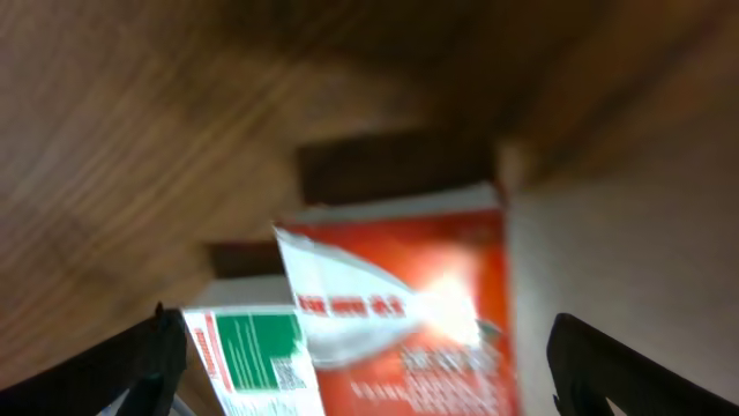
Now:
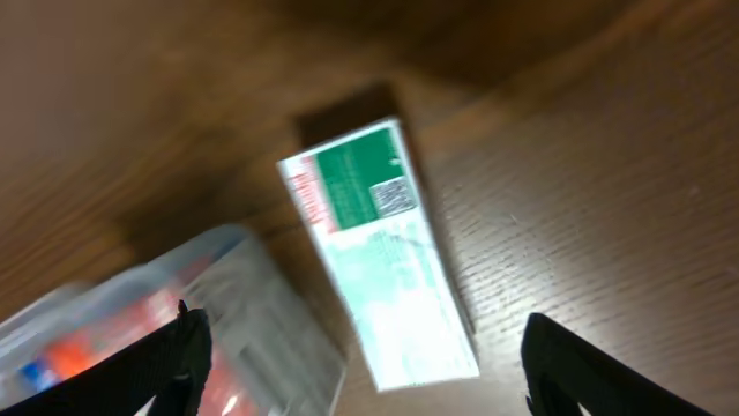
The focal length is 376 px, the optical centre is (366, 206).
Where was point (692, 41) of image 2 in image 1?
[546, 216]
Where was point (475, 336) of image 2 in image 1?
out of view
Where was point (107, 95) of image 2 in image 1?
out of view
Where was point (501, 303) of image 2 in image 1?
out of view
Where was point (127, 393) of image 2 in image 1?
on the gripper
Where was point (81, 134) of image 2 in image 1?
out of view
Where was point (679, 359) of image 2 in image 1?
out of view
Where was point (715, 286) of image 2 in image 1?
out of view
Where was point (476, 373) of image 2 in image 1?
out of view
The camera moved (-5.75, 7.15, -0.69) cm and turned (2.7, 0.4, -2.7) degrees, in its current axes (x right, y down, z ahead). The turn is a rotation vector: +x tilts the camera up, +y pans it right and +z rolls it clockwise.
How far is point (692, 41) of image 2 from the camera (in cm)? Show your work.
In image 1: (546, 216)
Lens distortion: small
Corrected for the turn = (546, 216) rotated by (-2.7, -0.4, 2.7) degrees = (542, 242)
Parallax in y = 242 - 41 = 201 px
Pixels from centre = 242 - 206 = 36 px
Depth = (focal length · move down - pixels from centre · move ahead) / parallax = (376 · 7.15 - 36 · (-0.69)) / 201 = (2688.4 - (-24.84)) / 201 = 2713.24 / 201 = 13.5 cm
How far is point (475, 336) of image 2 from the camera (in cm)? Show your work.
In image 1: out of view, so can't triangulate
Depth by eye ≈ 18.7 cm
